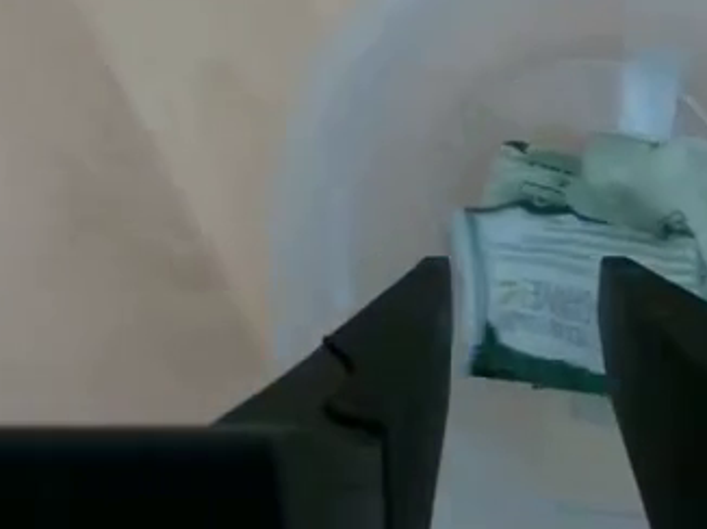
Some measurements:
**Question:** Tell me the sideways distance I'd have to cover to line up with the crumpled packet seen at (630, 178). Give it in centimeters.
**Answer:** Right: 2.3cm.

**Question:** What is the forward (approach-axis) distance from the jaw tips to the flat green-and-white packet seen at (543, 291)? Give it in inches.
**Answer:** 0.6in.

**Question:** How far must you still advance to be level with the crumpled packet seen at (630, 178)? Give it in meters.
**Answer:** 0.029m.

